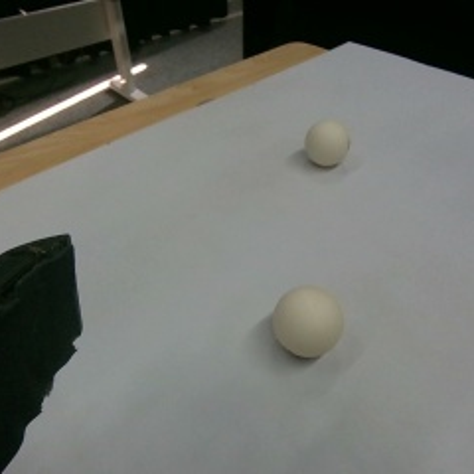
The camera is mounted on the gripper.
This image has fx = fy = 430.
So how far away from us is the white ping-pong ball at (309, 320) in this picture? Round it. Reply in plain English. Approximately 23 cm.
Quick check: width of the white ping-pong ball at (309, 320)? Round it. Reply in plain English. Maybe 4 cm.
